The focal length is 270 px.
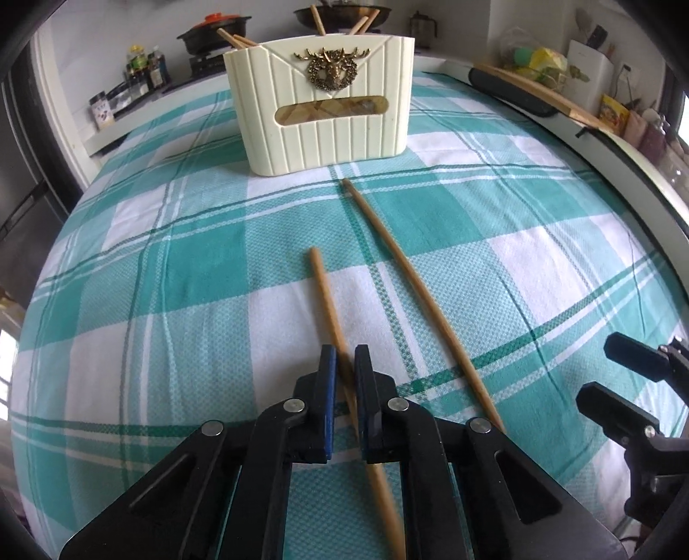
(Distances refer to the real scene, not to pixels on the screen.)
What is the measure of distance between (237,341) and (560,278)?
0.748ft

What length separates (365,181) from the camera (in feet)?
0.706

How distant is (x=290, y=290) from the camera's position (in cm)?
15.5

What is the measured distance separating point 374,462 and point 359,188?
195 mm

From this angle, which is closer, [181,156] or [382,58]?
[382,58]

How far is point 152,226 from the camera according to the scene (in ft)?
0.658

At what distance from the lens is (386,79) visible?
0.170 meters

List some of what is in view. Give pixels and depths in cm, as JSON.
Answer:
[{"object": "cream utensil holder", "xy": [323, 104], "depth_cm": 18.0}]

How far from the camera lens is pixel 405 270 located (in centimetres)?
15.9

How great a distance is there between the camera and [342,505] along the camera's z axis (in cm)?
8.8

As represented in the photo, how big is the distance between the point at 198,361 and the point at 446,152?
0.295 m

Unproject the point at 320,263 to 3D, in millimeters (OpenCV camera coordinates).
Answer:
(-14, -13, 164)

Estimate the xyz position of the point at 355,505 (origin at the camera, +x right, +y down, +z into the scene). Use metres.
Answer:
(0.006, 0.098, 0.088)

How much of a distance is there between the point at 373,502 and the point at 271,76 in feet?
0.882

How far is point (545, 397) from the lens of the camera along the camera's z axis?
10.7 cm

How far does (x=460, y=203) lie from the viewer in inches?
7.79

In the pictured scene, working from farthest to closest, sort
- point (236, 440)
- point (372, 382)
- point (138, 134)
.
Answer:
point (138, 134)
point (372, 382)
point (236, 440)

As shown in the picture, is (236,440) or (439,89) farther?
(439,89)
